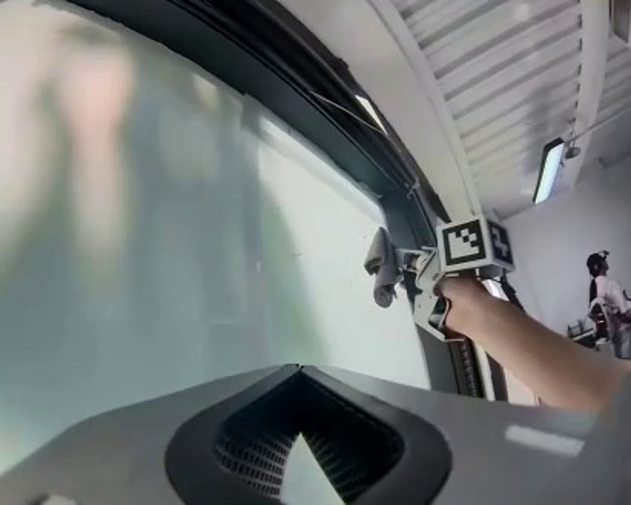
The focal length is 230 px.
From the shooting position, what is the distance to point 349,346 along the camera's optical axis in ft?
0.89

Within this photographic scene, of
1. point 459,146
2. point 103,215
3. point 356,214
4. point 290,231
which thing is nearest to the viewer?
point 103,215

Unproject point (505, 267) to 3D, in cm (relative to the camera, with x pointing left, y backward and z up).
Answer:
(-23.7, -24.9, -1.9)

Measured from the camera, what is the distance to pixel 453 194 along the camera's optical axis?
2202 millimetres

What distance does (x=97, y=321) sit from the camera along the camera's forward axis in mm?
98

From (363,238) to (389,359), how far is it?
0.21 m

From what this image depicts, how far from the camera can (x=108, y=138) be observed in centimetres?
13.2

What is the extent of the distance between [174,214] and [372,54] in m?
1.32

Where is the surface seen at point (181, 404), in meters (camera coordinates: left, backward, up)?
(0.044, -0.063, -0.052)

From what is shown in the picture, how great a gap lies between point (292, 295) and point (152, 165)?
0.18m

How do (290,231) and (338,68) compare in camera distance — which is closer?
(290,231)

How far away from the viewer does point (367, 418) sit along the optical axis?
0.07 metres

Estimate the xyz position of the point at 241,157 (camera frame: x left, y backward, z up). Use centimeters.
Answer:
(8.4, -24.9, 11.1)

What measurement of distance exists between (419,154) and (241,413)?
77.20 inches

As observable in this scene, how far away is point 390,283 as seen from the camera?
1.159ft

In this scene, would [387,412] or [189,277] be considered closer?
[387,412]

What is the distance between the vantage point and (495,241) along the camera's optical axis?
0.829 ft

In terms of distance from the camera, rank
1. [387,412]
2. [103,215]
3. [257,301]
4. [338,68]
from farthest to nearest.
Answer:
[338,68]
[257,301]
[103,215]
[387,412]

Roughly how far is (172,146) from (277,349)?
0.685ft

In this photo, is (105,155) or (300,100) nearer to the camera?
(105,155)

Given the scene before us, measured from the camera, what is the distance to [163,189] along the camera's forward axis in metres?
0.16

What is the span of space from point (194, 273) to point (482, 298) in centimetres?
31.9

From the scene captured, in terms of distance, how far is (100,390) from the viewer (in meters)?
0.09
